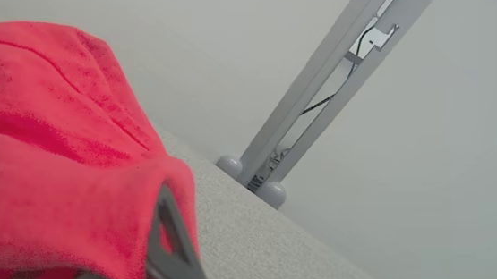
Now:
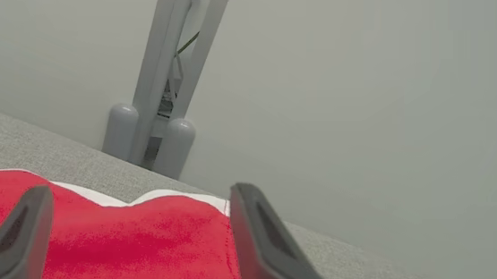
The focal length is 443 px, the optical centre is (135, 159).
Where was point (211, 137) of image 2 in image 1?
[301, 203]
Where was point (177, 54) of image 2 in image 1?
[292, 129]
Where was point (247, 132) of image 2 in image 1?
[332, 209]
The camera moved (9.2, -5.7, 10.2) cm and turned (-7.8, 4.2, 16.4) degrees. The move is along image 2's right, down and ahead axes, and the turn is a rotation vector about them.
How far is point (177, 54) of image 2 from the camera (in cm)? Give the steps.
Same point in image 1: (292, 129)
Lens distortion: small
Without the rotation = (292, 129) rotated by (7.8, -4.2, -16.4) degrees = (237, 31)
Shift in x = 237 - 177 = 60 px
Pixels from centre = 237 - 135 = 102 px
Depth = (focal length × move right - pixels from centre × move ahead) / shift = (443 × 9.2 - 102 × 10.2) / 60 = (4075.6 - 1040.4) / 60 = 3035.2 / 60 = 50.6 cm
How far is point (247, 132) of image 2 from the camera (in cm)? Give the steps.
Same point in image 1: (332, 209)
Lens distortion: small
Without the rotation = (332, 209) rotated by (7.8, -4.2, -16.4) degrees = (292, 97)
Shift in x = 292 - 247 = 45 px
Pixels from centre = 292 - 135 = 157 px
Depth = (focal length × move right - pixels from centre × move ahead) / shift = (443 × 9.2 - 157 × 10.2) / 45 = (4075.6 - 1601.4) / 45 = 2474.2 / 45 = 55.0 cm
